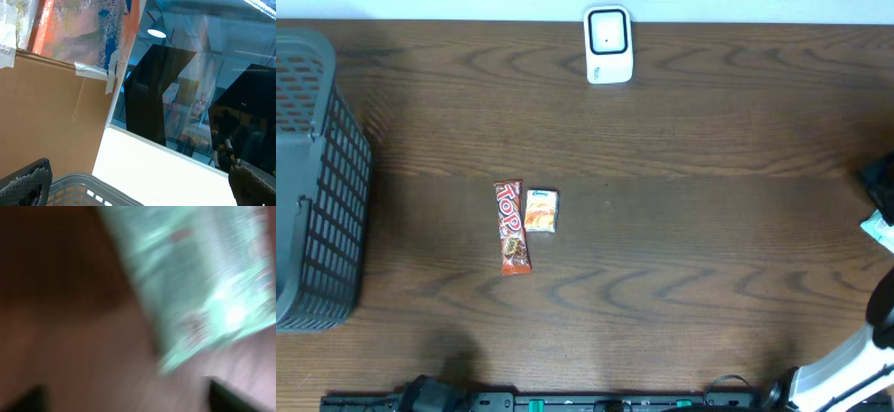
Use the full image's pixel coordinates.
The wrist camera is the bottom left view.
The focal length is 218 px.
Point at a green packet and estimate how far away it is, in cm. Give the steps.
Position in the image: (203, 280)
Endpoints: (132, 286), (265, 233)
Apparent size = √((265 − 132)² + (286 − 233)²) = 143 px
Real size ≈ 9.7 cm
Depth = focal length × real size ÷ apparent size = 218 × 9.7 ÷ 143 = 14.8 cm
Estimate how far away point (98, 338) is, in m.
0.164
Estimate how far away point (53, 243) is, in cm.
15.1
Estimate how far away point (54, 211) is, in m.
0.147
